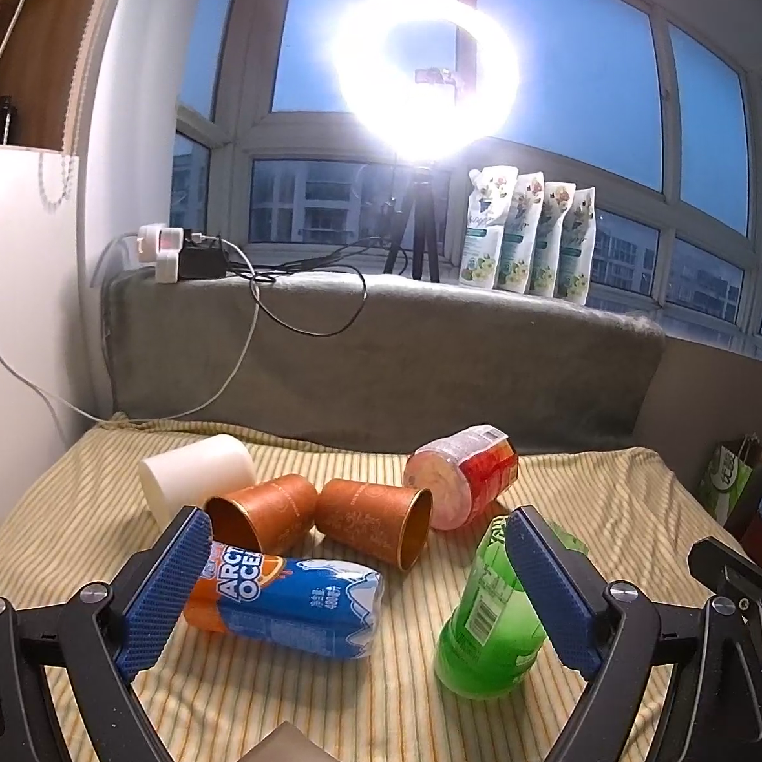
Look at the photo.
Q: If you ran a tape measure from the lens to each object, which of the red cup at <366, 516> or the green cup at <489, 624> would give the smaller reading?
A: the green cup
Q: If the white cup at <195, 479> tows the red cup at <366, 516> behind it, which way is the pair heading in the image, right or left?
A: left
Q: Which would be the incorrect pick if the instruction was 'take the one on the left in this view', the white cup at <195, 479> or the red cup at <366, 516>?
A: the red cup
